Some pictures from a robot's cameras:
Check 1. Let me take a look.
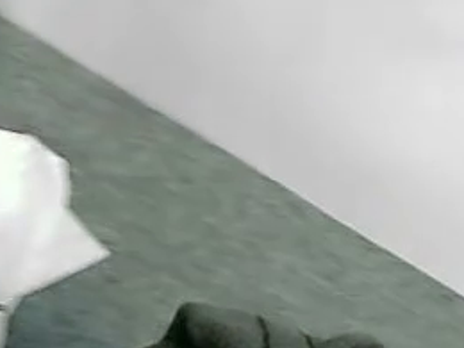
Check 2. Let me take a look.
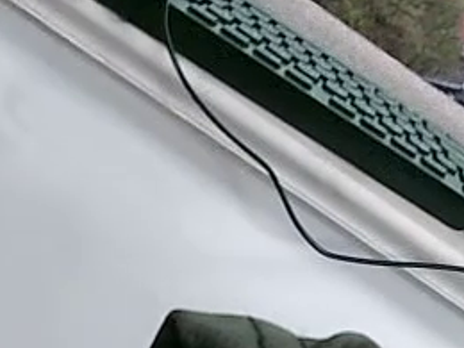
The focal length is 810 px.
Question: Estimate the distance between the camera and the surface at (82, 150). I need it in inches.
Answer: 21.5

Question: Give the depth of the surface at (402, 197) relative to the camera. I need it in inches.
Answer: 20.4

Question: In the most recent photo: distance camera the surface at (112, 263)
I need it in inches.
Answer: 21.5

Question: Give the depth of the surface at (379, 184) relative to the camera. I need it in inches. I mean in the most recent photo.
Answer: 20.4

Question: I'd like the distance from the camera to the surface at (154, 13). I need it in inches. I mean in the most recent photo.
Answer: 21.0

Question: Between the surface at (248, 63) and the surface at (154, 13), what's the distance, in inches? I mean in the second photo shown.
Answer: 2.7

